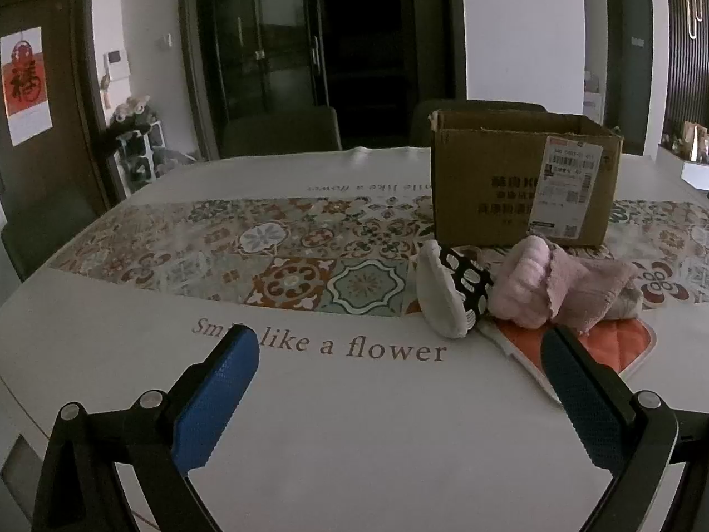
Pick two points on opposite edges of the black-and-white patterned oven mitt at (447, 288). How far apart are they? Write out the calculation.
Actual span ≈ 7.6 cm
Edge pixels: (429, 323), (465, 256)
Span in the image = √((465 - 429)² + (323 - 256)²) = 76 px
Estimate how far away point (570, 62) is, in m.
1.365
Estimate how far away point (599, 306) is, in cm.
27.2
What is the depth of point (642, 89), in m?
2.405
